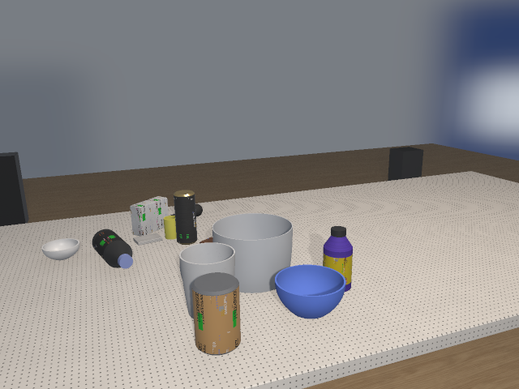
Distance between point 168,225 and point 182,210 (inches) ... 3.3 in
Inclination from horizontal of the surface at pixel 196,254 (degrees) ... 87 deg
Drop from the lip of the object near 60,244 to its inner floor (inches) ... 1.0 in
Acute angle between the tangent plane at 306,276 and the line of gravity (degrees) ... 18 deg
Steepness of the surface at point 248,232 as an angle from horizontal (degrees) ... 87 deg
